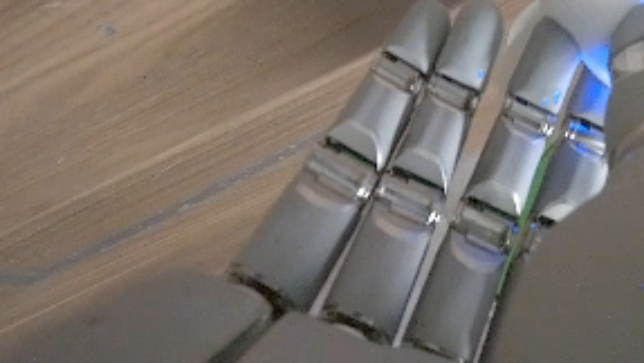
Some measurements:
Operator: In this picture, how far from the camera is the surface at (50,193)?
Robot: Maybe 41.7cm.
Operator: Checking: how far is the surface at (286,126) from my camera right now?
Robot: Somewhere near 43.1cm.
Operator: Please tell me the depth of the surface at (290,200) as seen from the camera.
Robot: Around 10.3cm.
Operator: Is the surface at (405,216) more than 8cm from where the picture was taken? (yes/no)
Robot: yes
